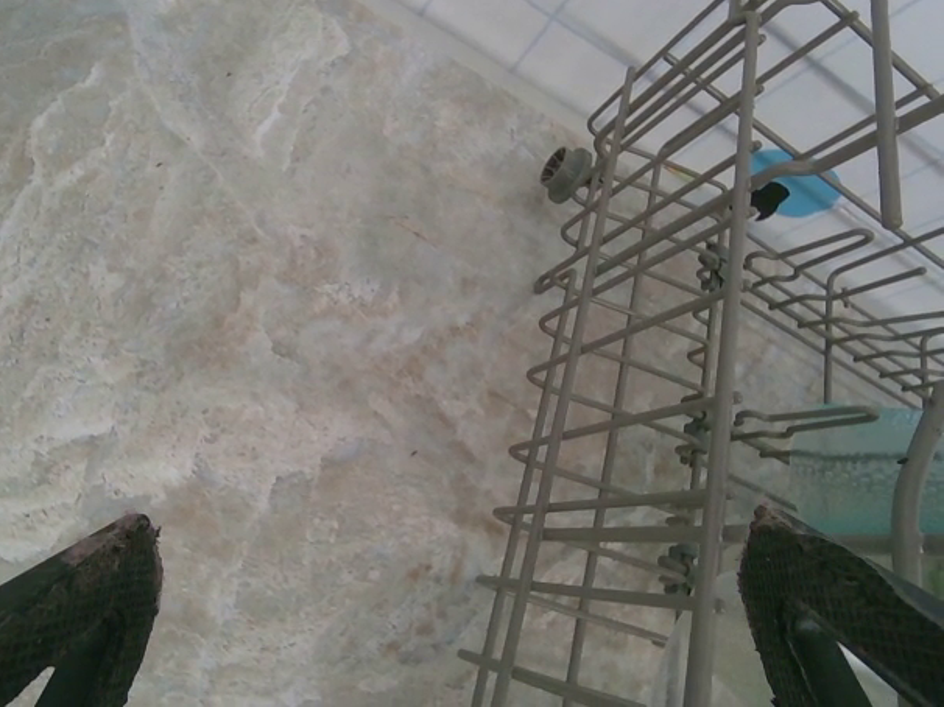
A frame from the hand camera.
Relative to the gripper, is the teal cup at pixel column 866, row 474 on the left?

no

What's the remaining forward stroke to the teal cup at pixel column 866, row 474?

approximately 17.9 centimeters

